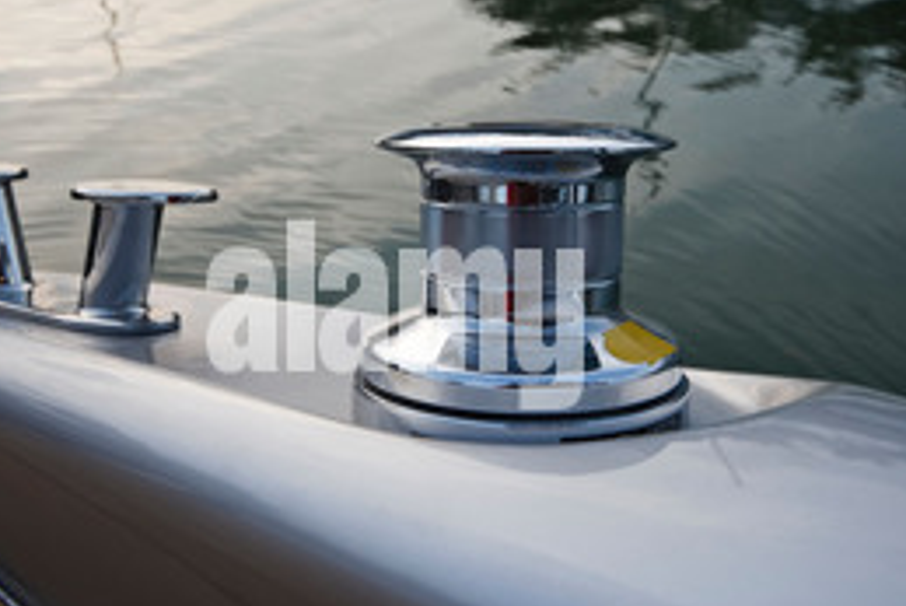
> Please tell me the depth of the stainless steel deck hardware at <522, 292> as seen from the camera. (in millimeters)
1132
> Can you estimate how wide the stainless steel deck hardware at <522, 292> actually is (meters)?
0.220
